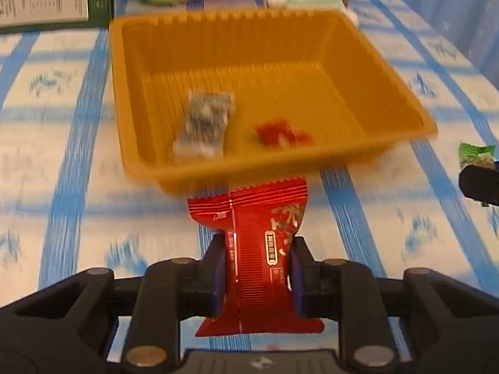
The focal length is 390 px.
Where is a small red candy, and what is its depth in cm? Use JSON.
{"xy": [283, 134], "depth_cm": 35.7}
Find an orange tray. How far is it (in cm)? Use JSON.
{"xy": [396, 113], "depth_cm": 36.8}
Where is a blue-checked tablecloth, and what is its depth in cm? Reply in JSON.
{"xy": [0, 181], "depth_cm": 28.8}
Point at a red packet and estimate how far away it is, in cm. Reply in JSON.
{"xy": [258, 253], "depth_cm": 13.8}
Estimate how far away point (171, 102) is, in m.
0.387
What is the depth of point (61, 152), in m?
0.323
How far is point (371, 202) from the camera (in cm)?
34.0
